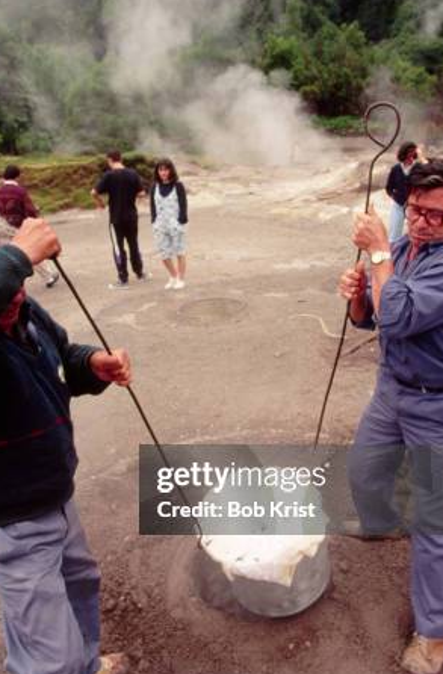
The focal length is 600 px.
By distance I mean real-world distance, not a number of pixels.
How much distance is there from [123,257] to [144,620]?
5.37m

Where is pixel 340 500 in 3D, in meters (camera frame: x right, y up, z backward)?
(0.67, -0.92, -3.38)

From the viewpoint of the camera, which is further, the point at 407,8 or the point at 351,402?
the point at 407,8

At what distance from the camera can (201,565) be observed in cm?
287

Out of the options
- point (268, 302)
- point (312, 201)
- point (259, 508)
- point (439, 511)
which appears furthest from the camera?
point (312, 201)

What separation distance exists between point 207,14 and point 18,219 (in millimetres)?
29335

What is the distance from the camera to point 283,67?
24.1 meters

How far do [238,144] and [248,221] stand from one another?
11.3 m

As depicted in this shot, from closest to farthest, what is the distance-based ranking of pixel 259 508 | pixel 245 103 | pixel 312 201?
1. pixel 259 508
2. pixel 312 201
3. pixel 245 103

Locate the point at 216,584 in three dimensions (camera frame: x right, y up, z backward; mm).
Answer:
(-22, -1136, -2755)

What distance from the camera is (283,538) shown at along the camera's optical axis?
2413mm

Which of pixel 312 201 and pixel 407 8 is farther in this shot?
pixel 407 8

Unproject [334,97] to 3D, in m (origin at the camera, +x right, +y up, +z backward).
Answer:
(4.31, 9.13, -22.84)

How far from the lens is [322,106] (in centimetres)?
2293

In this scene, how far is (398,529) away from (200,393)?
2.17m

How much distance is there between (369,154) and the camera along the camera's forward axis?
18838 mm

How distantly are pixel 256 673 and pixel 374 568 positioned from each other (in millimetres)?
771

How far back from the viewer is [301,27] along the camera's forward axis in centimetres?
3002

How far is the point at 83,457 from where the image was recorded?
13.2ft

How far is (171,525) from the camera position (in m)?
3.19

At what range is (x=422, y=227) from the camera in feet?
7.04

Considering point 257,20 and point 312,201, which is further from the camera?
point 257,20

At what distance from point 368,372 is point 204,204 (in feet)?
31.7
